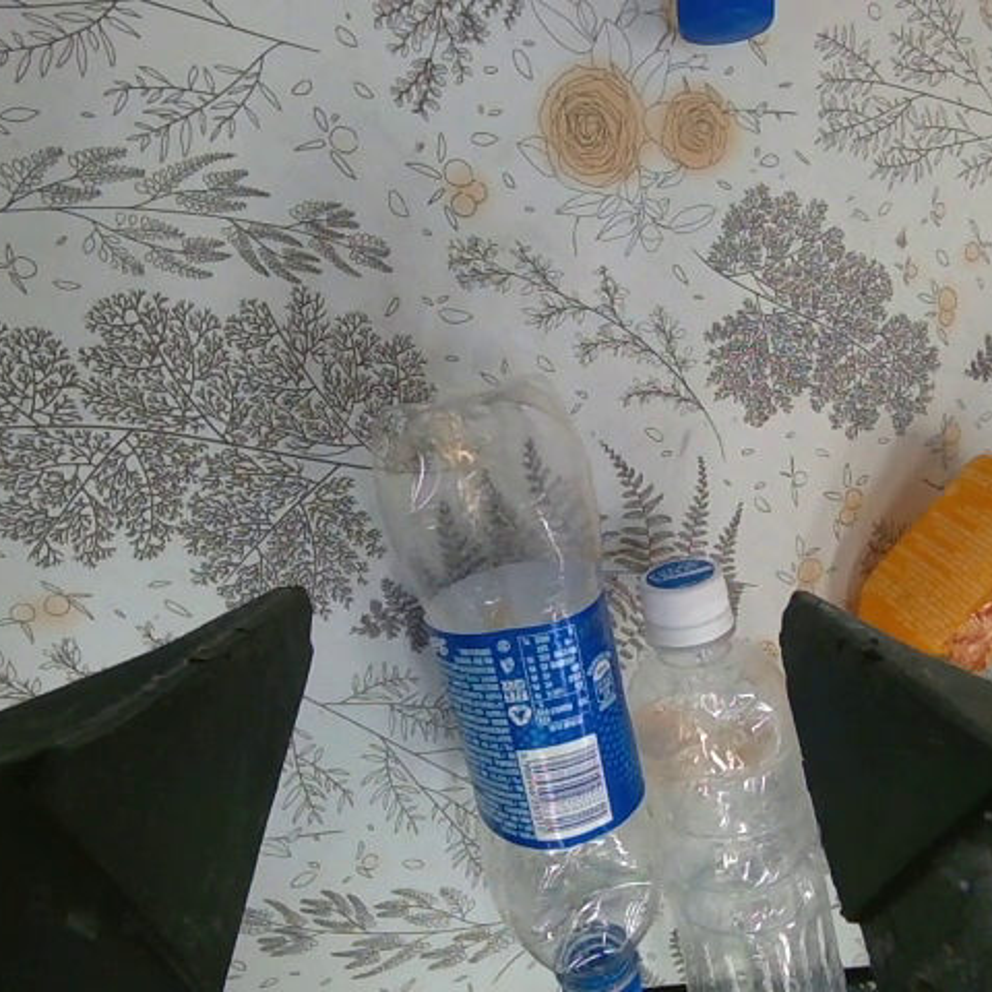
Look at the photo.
Query: Tell me if the white cap seen at (x=683, y=594) is on the right or left side of the gripper as shown in the photo.
Result: Right.
Query: gripper needs to line up with the blue-labelled bottle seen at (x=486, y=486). which way should it move sideways, left or right?
Result: Left.
Query: Assess: does a 4 centimeters forward motion of the gripper take the fingertips past the blue-labelled bottle? Write 1 for yes and 0 for no.
Result: 0
